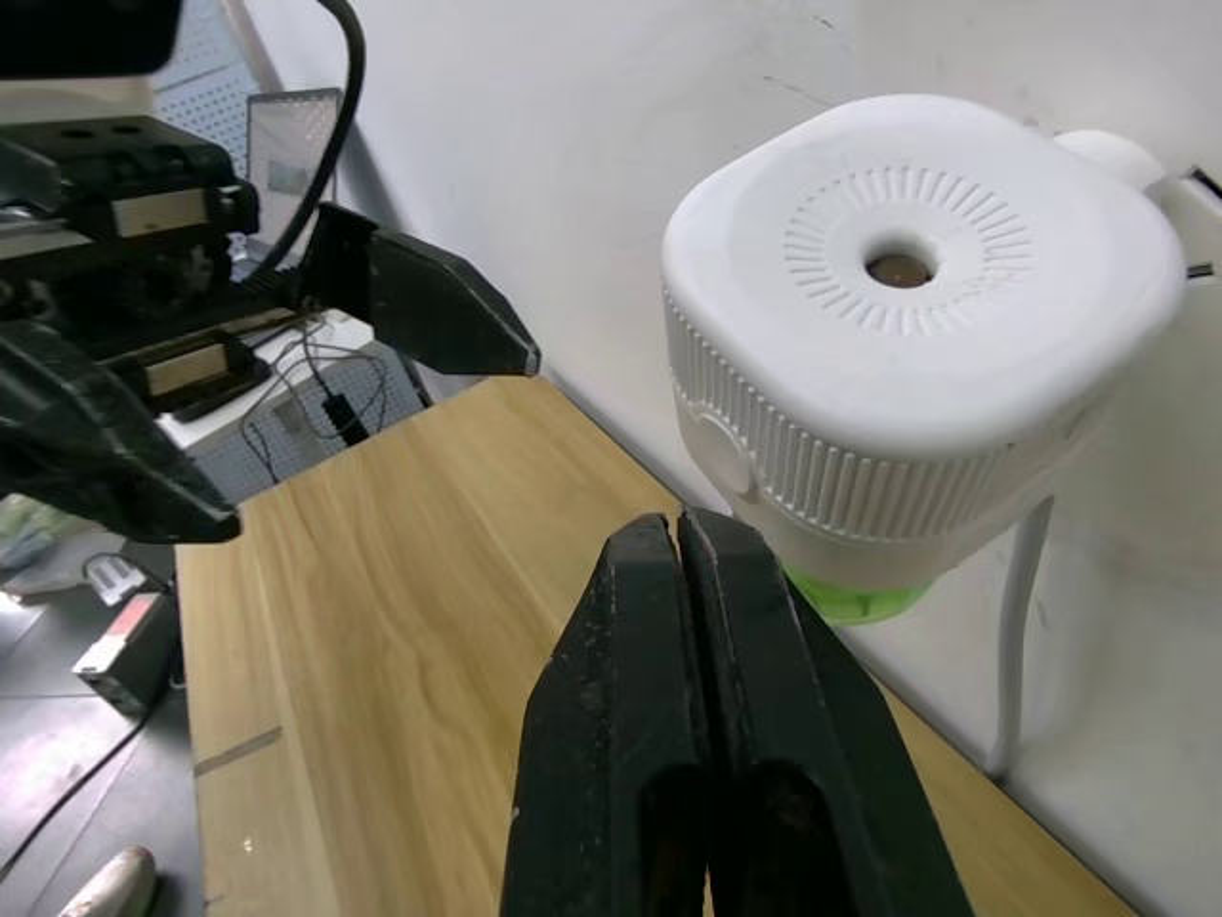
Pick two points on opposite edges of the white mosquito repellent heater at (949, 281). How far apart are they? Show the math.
Real size ≈ 9.3 cm
Edge pixels: (706, 471), (1128, 142)
Apparent size = √((1128 - 706)² + (471 - 142)²) = 535 px
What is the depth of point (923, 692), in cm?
31.9
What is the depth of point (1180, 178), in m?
0.12
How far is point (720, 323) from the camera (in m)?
0.11
